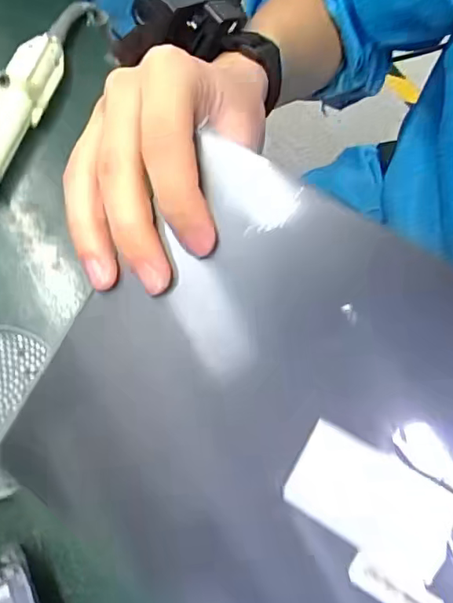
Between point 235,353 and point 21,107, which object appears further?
point 235,353

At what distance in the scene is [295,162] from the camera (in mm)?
692

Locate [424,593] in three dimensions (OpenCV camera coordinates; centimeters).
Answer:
(6.5, 9.7, 20.6)

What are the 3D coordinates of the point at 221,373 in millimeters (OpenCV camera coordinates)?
(-9, 78, 618)

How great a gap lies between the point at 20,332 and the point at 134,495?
23.9 centimetres

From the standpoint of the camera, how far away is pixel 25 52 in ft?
1.398

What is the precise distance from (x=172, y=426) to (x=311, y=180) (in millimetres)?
307

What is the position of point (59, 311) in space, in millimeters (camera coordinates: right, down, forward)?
(-128, 7, 401)

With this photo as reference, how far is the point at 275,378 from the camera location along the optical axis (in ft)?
2.028

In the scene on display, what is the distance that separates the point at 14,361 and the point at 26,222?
0.113 metres

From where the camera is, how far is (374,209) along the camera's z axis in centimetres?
55.0

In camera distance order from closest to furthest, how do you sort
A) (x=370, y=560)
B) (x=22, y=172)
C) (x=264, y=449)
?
1. (x=370, y=560)
2. (x=22, y=172)
3. (x=264, y=449)

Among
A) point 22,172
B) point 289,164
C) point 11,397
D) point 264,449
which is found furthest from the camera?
point 289,164

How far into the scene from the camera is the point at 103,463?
1.835ft

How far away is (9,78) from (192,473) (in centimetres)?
41.9

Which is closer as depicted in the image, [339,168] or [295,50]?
[295,50]

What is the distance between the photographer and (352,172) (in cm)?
60.1

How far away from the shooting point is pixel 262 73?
28.6 centimetres

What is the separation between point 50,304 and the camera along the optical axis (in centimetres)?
40.3

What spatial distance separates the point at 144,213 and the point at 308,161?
1.711ft

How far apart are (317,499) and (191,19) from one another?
247mm

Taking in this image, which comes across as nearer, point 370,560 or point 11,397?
point 370,560

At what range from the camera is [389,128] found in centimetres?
66.6
